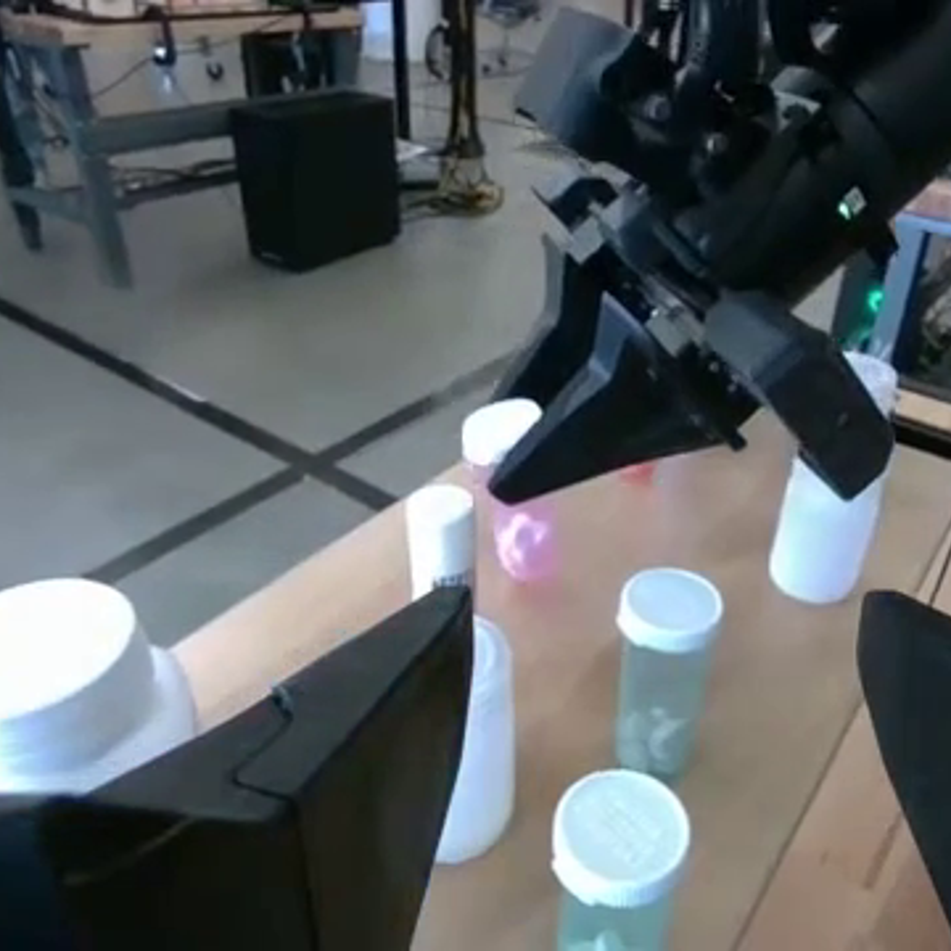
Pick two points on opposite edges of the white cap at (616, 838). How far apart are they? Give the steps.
True span ≈ 2.6 cm
Edges: (553, 830), (687, 847)
Span in pixels = √((687 − 553)² + (847 − 830)²) = 135 px
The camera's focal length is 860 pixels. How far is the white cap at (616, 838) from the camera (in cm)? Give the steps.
Depth = focal length × true span / span in pixels = 860 × 2.6 / 135 = 16.6 cm
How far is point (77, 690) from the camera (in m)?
0.159
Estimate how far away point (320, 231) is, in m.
3.354
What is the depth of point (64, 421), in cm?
228.0
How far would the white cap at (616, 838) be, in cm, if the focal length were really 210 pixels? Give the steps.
Depth = focal length × true span / span in pixels = 210 × 2.6 / 135 = 4.0 cm
